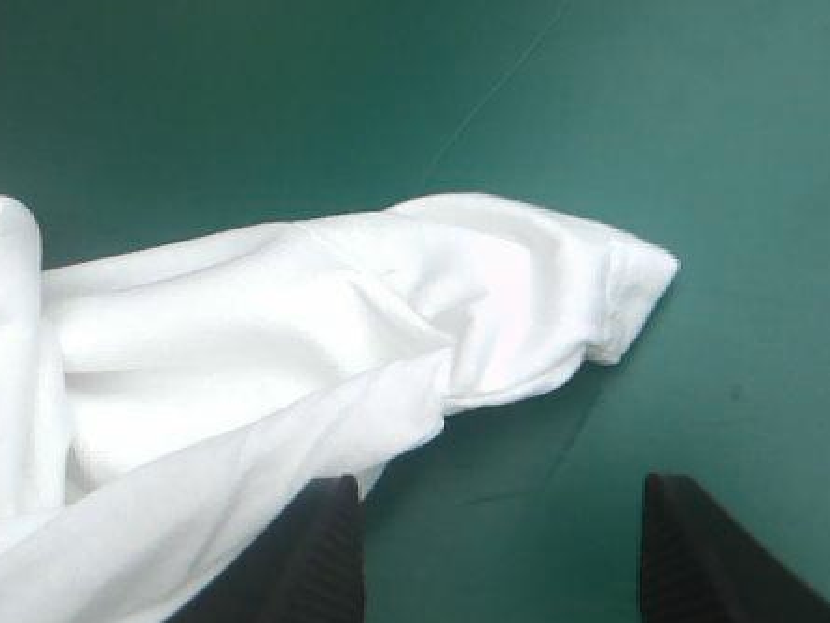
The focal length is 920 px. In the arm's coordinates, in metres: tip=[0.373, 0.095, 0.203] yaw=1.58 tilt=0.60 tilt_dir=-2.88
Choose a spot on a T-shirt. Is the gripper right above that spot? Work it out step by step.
T-shirt: pixel (448, 297)
Going straight down, the gripper lands at: (562, 524)
Offset right in the picture ≈ -0.026 m
Offset up in the picture ≈ 0.053 m
Picture right, in the arm's axes = (cos(yaw), sin(yaw)) = (cos(1.58), sin(1.58)) = (-0.009, 1.000)
Picture up, in the arm's axes = (-sin(yaw), cos(yaw)) = (-1.000, -0.009)
Move = offset right * picture right + offset up * picture up = -0.026 * (-0.009, 1.000) + 0.053 * (-1.000, -0.009) = (-0.053, -0.026) m
Target = tip + move = (0.373, 0.095) + (-0.053, -0.026) = (0.320, 0.069) m
Length of the move = sqrt((-0.053)^2 + (-0.026)^2) = 0.059 m
Lined up (within 0.02 m)? 0.059 >= 0.02, so no
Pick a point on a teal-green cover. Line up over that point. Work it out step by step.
Teal-green cover: pixel (819, 120)
Going straight down, the gripper lands at: (562, 524)
Offset right in the picture ≈ 0.069 m
Offset up in the picture ≈ 0.107 m
Picture right, in the arm's axes = (cos(yaw), sin(yaw)) = (cos(1.58), sin(1.58)) = (-0.009, 1.000)
Picture up, in the arm's axes = (-sin(yaw), cos(yaw)) = (-1.000, -0.009)
Move = offset right * picture right + offset up * picture up = 0.069 * (-0.009, 1.000) + 0.107 * (-1.000, -0.009) = (-0.108, 0.068) m
Target = tip + move = (0.373, 0.095) + (-0.108, 0.068) = (0.265, 0.163) m
Length of the move = sqrt((-0.108)^2 + 0.068^2) = 0.128 m
Lined up to begin with (within 0.02 m)? 0.128 >= 0.02, so no
